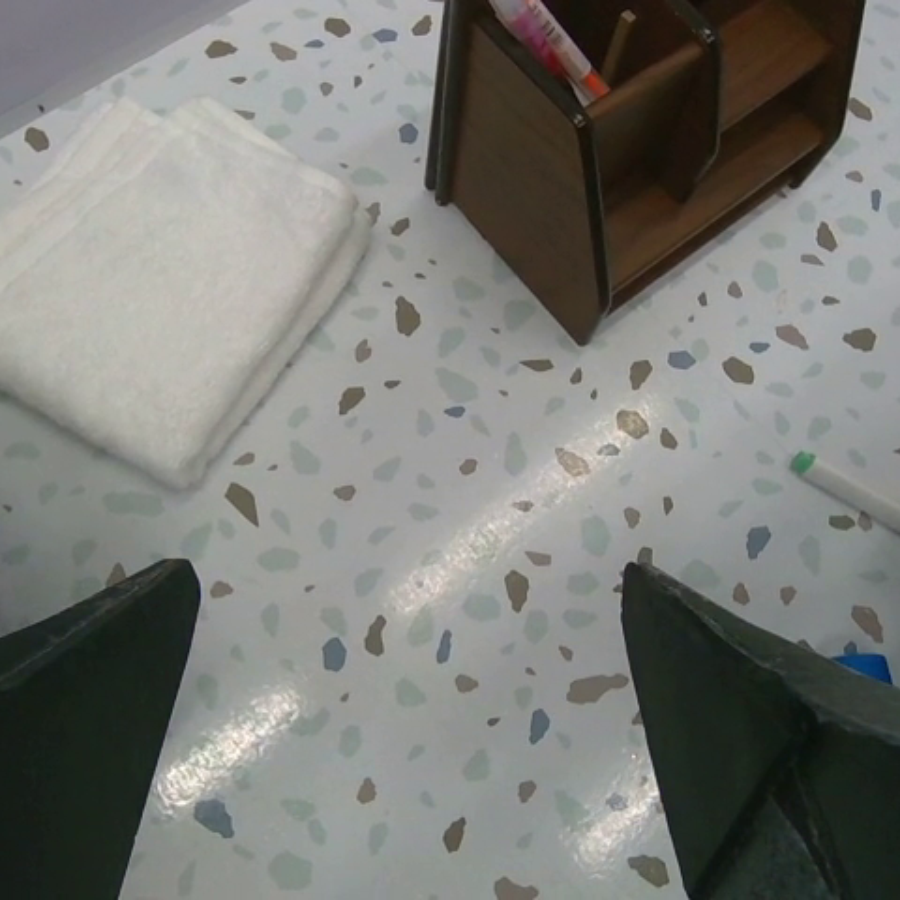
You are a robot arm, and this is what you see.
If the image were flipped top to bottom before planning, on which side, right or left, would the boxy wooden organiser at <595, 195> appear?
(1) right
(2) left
1
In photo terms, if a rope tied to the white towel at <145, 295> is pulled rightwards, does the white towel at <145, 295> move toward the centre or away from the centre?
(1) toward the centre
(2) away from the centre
1
